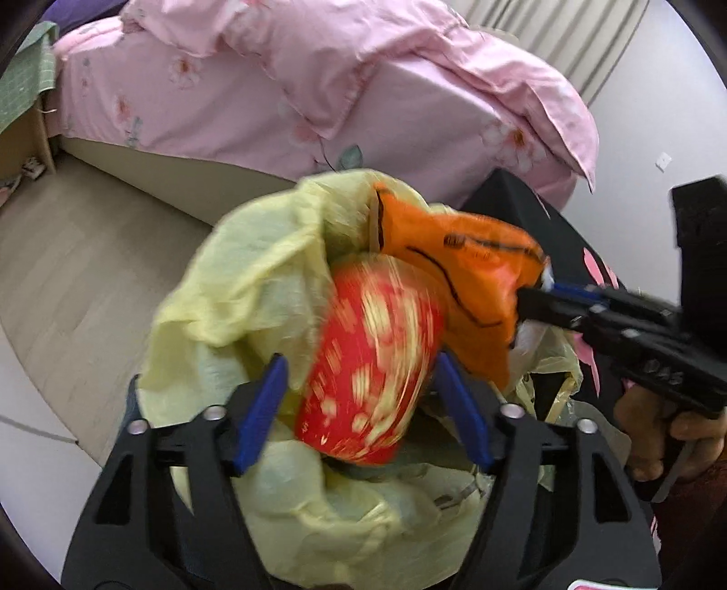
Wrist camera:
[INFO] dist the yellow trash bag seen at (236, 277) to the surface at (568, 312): 6.3 inches.
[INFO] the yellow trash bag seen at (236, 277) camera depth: 4.6 inches.
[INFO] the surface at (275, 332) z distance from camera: 4.7 inches.
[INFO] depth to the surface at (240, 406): 3.1 inches.
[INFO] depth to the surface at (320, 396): 4.4 inches.
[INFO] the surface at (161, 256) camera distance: 24.7 inches.
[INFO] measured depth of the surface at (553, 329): 5.6 inches.
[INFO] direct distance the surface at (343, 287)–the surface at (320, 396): 2.0 inches.
